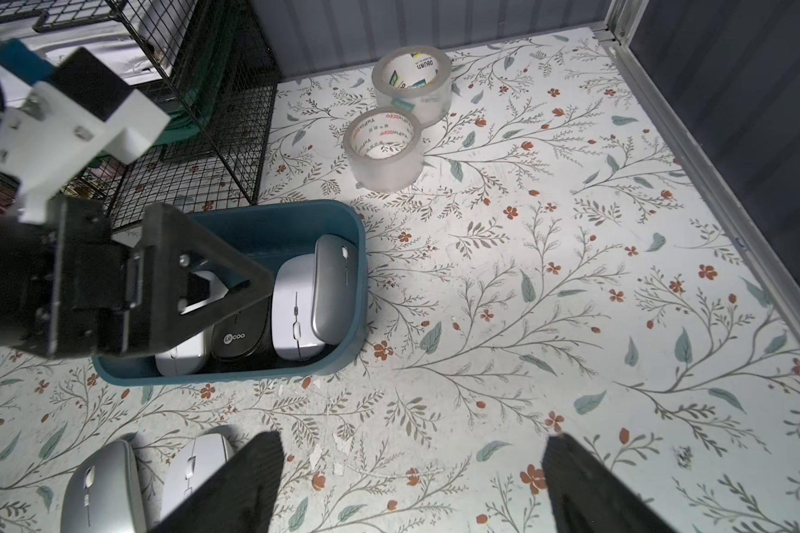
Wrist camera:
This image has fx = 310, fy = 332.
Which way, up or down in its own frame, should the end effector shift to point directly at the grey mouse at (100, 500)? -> down
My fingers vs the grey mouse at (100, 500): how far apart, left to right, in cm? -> left by 26.3 cm
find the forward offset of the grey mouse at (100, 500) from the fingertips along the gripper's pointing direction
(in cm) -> 8.6 cm
